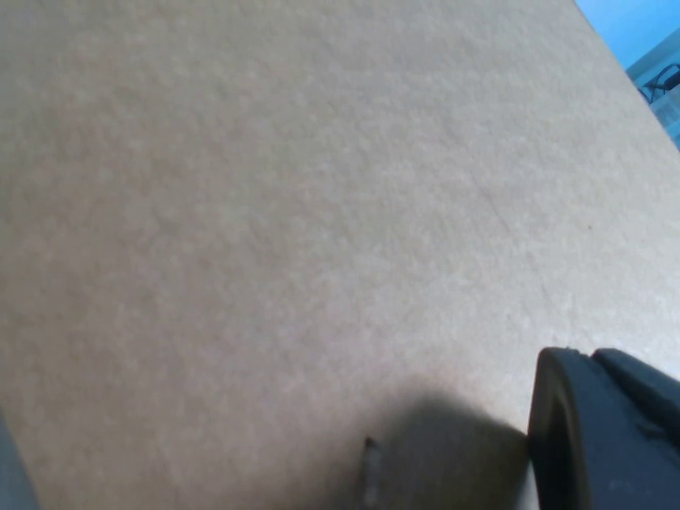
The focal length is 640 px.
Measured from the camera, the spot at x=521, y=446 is 11.3cm away.
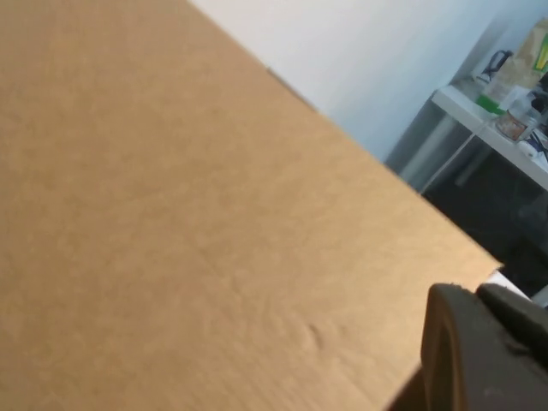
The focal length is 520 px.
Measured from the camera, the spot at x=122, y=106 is 25.9cm away.
